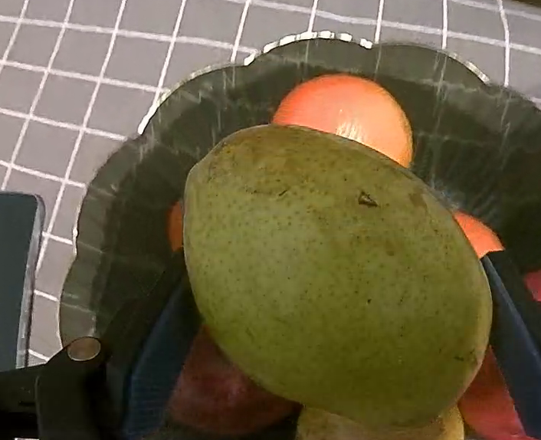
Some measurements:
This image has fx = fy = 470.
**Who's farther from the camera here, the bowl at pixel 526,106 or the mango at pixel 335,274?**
The bowl.

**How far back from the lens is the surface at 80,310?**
Roughly 18.5 cm.

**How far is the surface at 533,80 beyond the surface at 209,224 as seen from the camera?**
Roughly 15.0 cm.

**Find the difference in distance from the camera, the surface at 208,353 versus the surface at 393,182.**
Roughly 7.8 cm.

